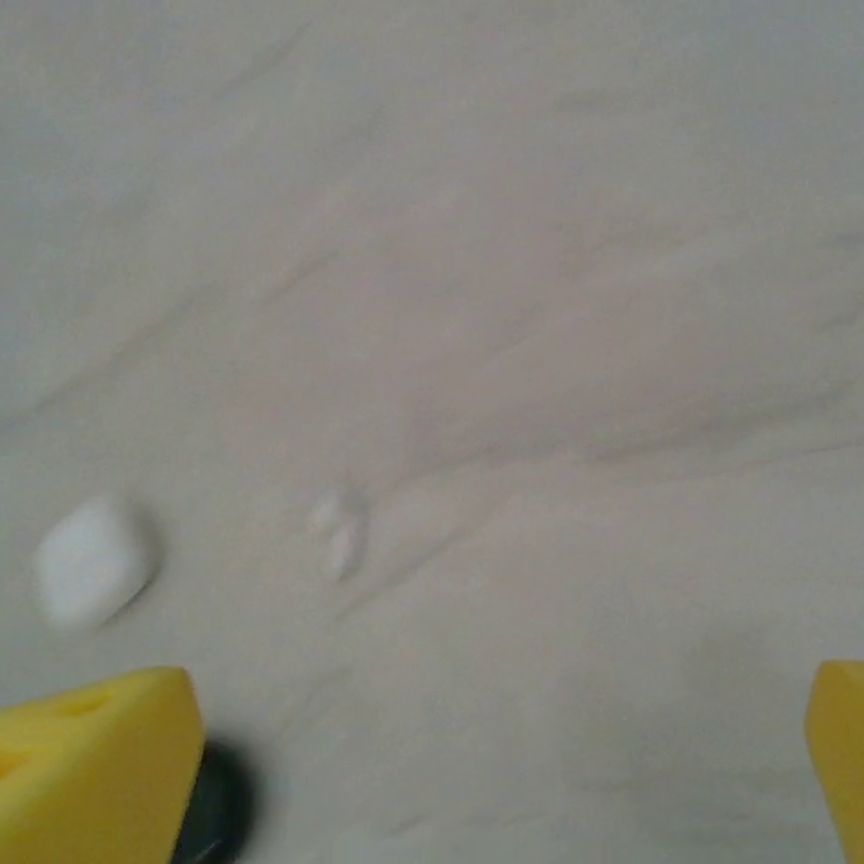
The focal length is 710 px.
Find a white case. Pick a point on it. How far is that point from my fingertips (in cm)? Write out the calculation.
Where the fingertips would meet: pixel (501, 701), depth ≈ 9.3 cm
White case: pixel (96, 560), depth ≈ 29.8 cm
Forward = object depth − fingertip depth = 29.8 − 9.3 = 20.5 cm
Right of the fingertips ≈ -16.8 cm
Down from the fingertips ≈ 1.8 cm
Distance = √(forward² + right² + down²) = √(20.5² + (-16.8)² + 1.8²) = 26.6 cm
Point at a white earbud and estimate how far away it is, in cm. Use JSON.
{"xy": [339, 531], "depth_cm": 27.0}
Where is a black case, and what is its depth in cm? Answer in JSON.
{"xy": [211, 801], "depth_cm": 23.7}
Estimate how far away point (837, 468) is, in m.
0.225
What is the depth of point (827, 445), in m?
0.228
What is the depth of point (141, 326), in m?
0.335
